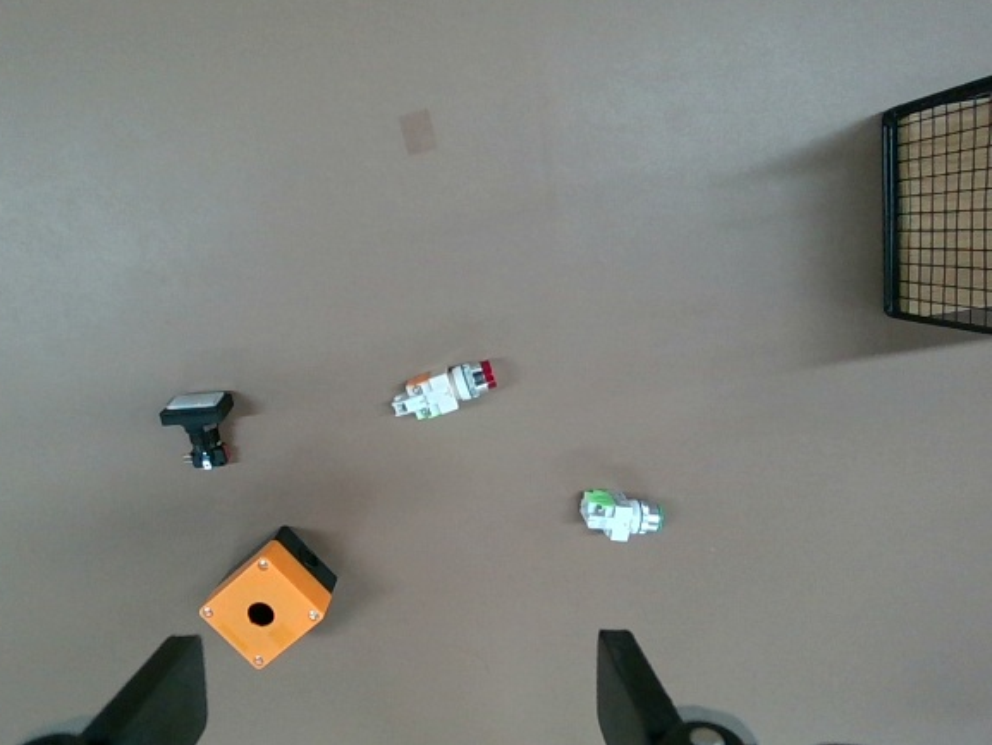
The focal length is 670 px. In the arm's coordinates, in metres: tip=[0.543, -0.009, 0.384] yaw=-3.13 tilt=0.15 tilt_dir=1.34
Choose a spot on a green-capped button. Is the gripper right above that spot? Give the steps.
Green-capped button: at (623, 515)
Where the gripper would land: (451, 358)
Offset right in the image ≈ 0.139 m
Offset up in the image ≈ -0.126 m
Image right, in the arm's axes = (cos(yaw), sin(yaw)) = (cos(-3.13), sin(-3.13)) = (-1.000, -0.012)
Image up, in the arm's axes = (-sin(yaw), cos(yaw)) = (0.012, -1.000)
Move = offset right · image right + offset up · image up = 0.139 · (-1.000, -0.012) + (-0.126) · (0.012, -1.000) = (-0.141, 0.124) m
Goal = tip + move = (0.543, -0.009) + (-0.141, 0.124) = (0.402, 0.115) m
Length of the move = √((-0.141)² + 0.124²) = 0.188 m
Lined up (within 0.02 m)? 0.188 ≥ 0.02, so no
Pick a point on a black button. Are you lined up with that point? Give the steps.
Black button: at (200, 424)
Where the gripper would land: (451, 358)
Offset right in the image ≈ -0.200 m
Offset up in the image ≈ -0.043 m
Image right, in the arm's axes = (cos(yaw), sin(yaw)) = (cos(-3.13), sin(-3.13)) = (-1.000, -0.012)
Image up, in the arm's axes = (-sin(yaw), cos(yaw)) = (0.012, -1.000)
Move = offset right · image right + offset up · image up = -0.200 · (-1.000, -0.012) + (-0.043) · (0.012, -1.000) = (0.199, 0.045) m
Goal = tip + move = (0.543, -0.009) + (0.199, 0.045) = (0.742, 0.036) m
Length of the move = √(0.199² + 0.045²) = 0.204 m
Lined up (within 0.02 m)? 0.204 ≥ 0.02, so no
